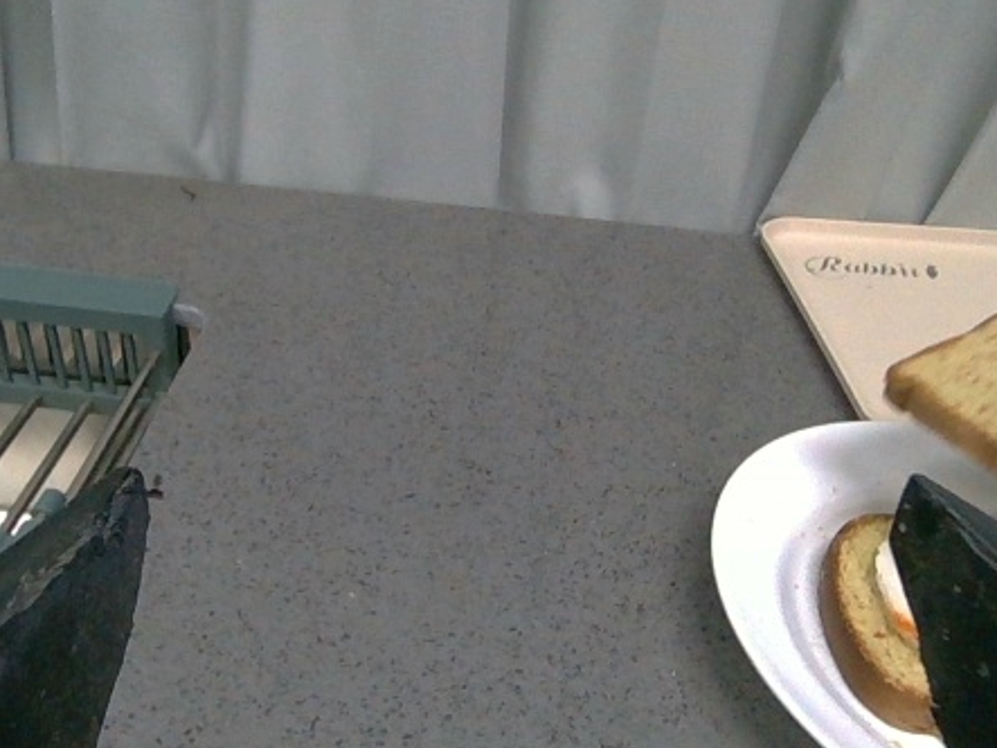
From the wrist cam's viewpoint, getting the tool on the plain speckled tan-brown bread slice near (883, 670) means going down.
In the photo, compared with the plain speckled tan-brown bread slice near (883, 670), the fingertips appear higher.
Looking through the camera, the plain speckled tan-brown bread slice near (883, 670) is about 348 mm away.
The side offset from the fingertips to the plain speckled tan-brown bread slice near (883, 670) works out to 167 mm to the right.
